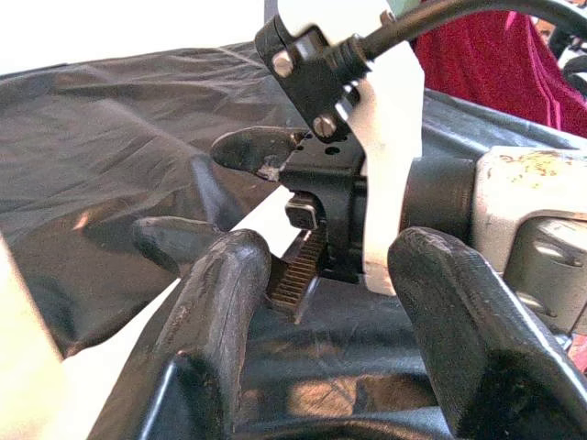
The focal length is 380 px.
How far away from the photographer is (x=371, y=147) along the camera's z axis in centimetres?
11.8

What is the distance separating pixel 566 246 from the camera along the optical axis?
0.324 ft

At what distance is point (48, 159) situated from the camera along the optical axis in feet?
1.056

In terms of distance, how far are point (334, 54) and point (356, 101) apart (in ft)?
0.053

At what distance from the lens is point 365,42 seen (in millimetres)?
97

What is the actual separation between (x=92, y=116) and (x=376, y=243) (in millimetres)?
384

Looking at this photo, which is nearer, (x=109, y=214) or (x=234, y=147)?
(x=234, y=147)

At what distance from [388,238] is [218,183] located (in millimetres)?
205

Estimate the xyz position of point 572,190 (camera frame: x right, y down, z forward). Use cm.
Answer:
(7.5, -0.8, 10.1)

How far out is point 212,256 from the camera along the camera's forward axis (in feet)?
0.264

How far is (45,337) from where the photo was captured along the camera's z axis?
181mm

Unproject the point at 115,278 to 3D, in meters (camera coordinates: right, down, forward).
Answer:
(-0.105, 0.034, 0.215)

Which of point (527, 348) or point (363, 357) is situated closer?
point (527, 348)

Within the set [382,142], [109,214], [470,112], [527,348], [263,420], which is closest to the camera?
[527,348]

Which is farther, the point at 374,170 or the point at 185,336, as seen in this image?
the point at 374,170

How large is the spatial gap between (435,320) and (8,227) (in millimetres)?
274

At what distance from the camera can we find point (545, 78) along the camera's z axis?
0.760 metres

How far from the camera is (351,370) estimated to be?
0.625ft

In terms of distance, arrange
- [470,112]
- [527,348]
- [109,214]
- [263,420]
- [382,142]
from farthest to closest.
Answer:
1. [470,112]
2. [109,214]
3. [263,420]
4. [382,142]
5. [527,348]

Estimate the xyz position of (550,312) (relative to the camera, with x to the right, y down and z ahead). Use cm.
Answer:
(7.5, 2.7, 11.0)

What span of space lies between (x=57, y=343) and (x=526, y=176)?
210mm

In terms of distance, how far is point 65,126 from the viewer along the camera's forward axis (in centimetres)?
37.5

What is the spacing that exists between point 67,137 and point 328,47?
34.4 centimetres
